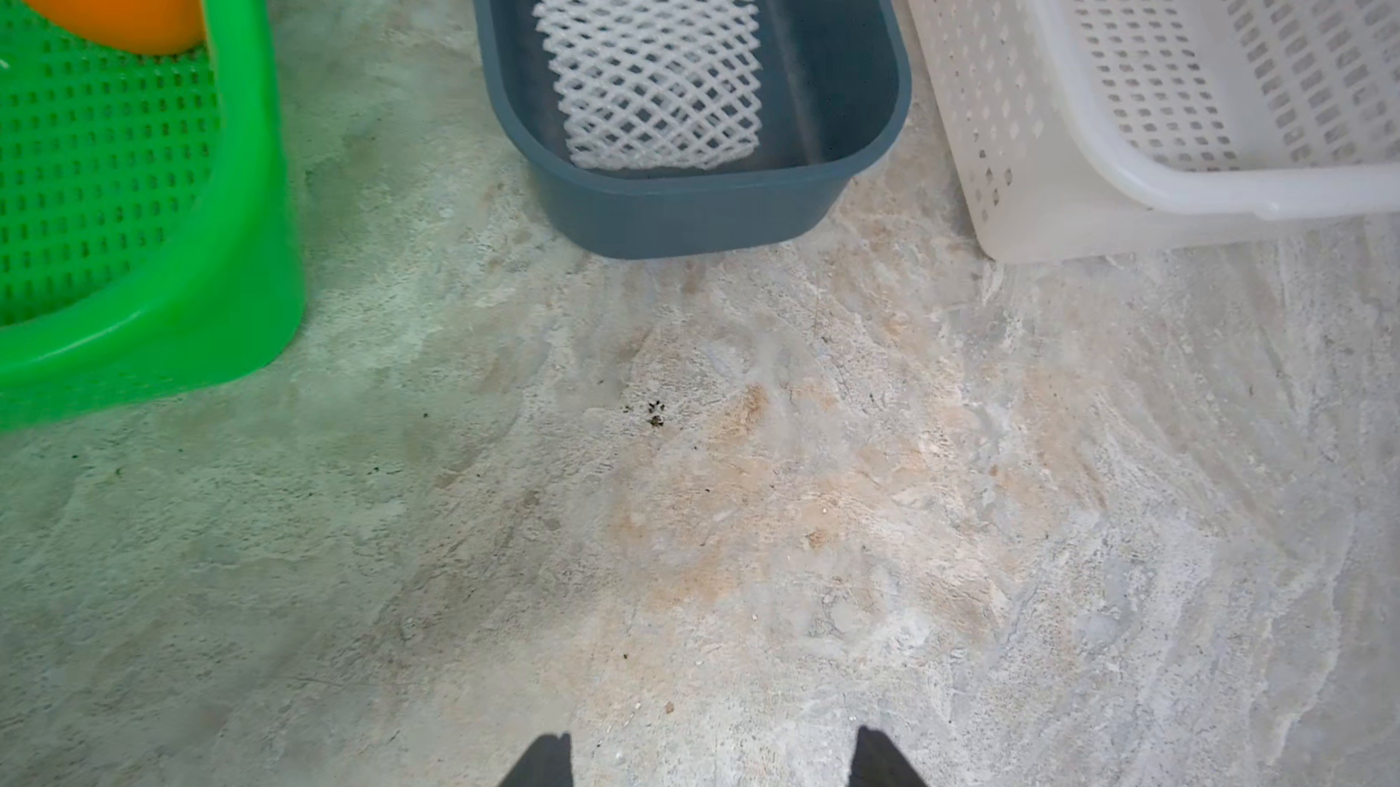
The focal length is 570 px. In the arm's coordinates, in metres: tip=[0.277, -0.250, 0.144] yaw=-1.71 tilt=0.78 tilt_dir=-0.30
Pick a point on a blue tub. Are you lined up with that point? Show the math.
Blue tub: pixel (697, 217)
Going straight down, the gripper lands at: (661, 668)
Offset right in the picture ≈ 0.006 m
Offset up in the picture ≈ 0.155 m
Picture right, in the arm's axes = (cos(yaw), sin(yaw)) = (cos(-1.71), sin(-1.71)) = (-0.139, -0.990)
Picture up, in the arm's axes = (-sin(yaw), cos(yaw)) = (0.990, -0.139)
Move = offset right × picture right + offset up × picture up = 0.006 × (-0.139, -0.990) + 0.155 × (0.990, -0.139) = (0.153, -0.027) m
Goal = tip + move = (0.277, -0.250) + (0.153, -0.027) = (0.430, -0.277) m
Distance to move = √(0.153² + (-0.027)²) = 0.155 m
Lined up (within 0.02 m)? 0.155 ≥ 0.02, so no
